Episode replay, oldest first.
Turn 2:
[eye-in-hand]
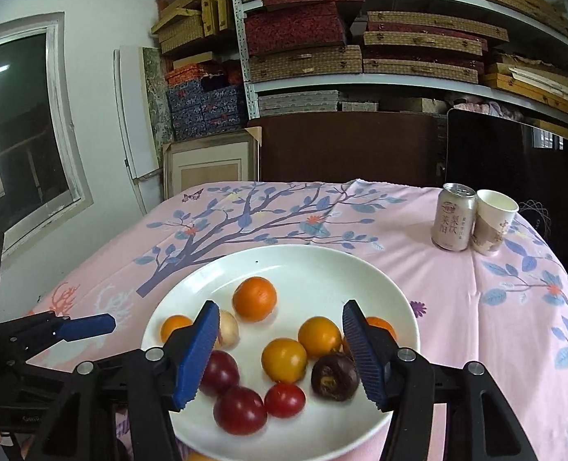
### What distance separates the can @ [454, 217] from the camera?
29.8 centimetres from the camera.

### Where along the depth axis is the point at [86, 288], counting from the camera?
Roughly 32.1 centimetres from the viewpoint.

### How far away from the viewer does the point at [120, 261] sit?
I'd estimate 38.8 centimetres.

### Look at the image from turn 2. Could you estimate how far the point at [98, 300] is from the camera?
Roughly 29.9 centimetres.

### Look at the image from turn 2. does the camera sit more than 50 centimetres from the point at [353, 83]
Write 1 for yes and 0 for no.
1

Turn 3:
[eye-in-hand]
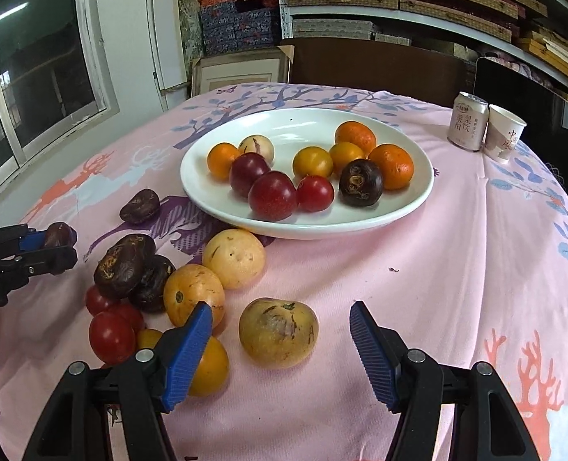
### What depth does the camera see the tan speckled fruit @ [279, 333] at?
Around 11.0 centimetres.

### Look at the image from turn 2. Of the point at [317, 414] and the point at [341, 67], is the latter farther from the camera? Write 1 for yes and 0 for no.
1

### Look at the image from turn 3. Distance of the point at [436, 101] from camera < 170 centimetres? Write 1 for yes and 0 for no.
1

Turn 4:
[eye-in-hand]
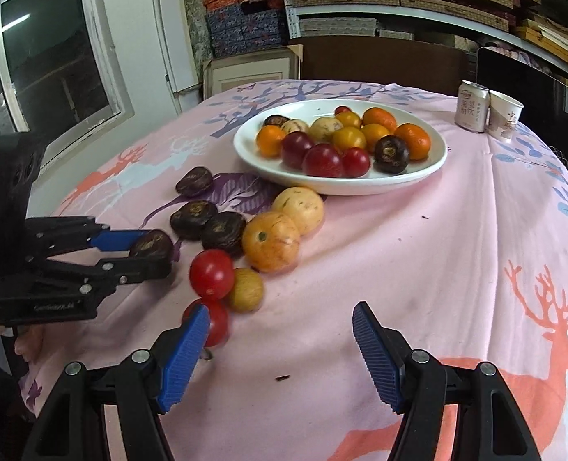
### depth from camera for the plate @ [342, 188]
I'd say 20.1 centimetres.

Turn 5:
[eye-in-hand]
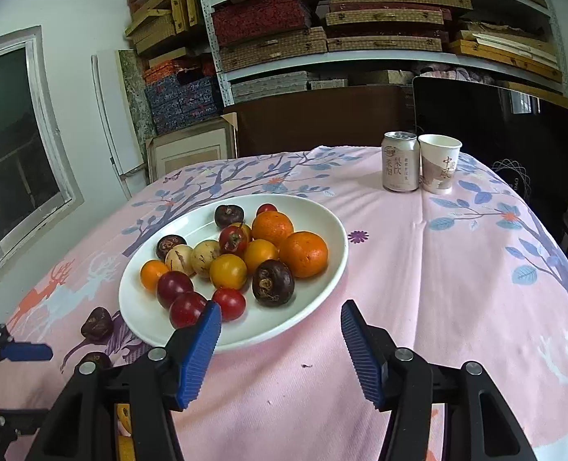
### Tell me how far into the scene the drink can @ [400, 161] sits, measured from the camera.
Maybe 34.9 centimetres.

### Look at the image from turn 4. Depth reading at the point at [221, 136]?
It's roughly 39.6 centimetres from the lens.

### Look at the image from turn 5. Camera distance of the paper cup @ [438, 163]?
It's 32.0 centimetres away.

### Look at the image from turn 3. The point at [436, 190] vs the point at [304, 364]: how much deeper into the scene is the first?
Depth difference is 11.2 centimetres.

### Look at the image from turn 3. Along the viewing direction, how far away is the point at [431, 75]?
Depth: 81.0 centimetres.

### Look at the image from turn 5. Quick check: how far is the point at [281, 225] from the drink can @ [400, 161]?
22.1 centimetres

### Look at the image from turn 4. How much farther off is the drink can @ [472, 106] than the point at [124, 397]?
Estimated 26.5 centimetres.

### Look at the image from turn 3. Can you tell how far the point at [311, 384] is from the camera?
11.9 centimetres or so.

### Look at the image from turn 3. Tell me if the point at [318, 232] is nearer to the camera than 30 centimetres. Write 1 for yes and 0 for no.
1

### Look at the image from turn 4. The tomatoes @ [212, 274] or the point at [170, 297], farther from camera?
Probably the point at [170, 297].

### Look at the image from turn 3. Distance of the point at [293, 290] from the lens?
Maybe 16.6 centimetres.

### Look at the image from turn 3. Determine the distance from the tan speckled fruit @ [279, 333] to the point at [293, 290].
About 5.7 centimetres apart.

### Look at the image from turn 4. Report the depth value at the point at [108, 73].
I'd say 92.6 centimetres.

